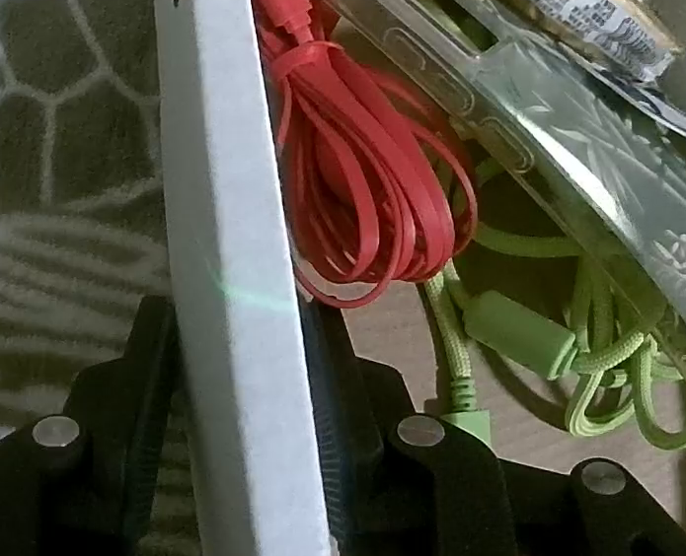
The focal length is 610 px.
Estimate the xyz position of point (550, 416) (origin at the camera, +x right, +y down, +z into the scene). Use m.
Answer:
(0.056, 0.038, 0.152)

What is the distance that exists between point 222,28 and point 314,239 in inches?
1.91

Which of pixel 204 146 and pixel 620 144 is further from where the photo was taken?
pixel 620 144

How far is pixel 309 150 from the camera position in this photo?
11.1 centimetres

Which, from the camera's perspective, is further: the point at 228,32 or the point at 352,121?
the point at 352,121

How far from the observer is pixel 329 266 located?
0.367 feet

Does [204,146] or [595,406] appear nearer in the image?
[204,146]

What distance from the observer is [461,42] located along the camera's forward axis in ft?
0.38

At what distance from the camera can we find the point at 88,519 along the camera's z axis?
66 millimetres

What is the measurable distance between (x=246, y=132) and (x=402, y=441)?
4.6cm

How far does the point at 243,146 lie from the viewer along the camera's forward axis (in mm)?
69

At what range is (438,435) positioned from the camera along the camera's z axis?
0.08 metres

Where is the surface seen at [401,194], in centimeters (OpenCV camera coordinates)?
(1.1, -1.5, 10.8)

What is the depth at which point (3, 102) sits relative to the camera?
0.12 meters

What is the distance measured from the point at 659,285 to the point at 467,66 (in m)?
0.06

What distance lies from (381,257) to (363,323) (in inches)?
1.21

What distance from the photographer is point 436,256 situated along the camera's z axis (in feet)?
0.36

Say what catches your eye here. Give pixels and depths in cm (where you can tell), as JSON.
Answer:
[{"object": "green cord", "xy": [601, 357]}, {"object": "clear phone case", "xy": [571, 110]}, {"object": "coiled red cable", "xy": [344, 160]}, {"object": "open cardboard box", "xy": [236, 160], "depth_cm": 6.8}]
